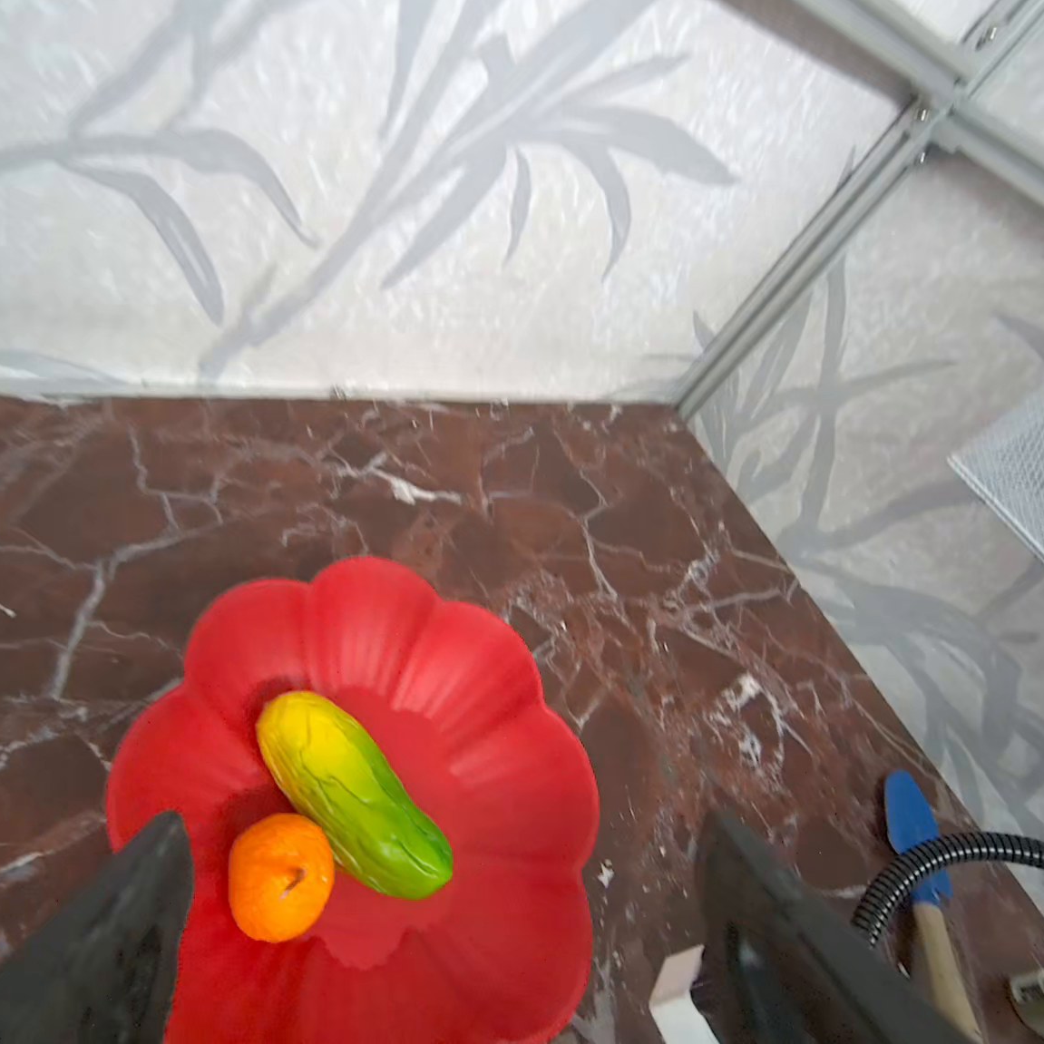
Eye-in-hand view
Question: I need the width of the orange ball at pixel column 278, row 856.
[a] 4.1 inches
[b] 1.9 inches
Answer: [b] 1.9 inches

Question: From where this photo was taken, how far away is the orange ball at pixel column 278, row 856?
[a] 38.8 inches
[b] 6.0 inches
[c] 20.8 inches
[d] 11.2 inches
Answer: [d] 11.2 inches

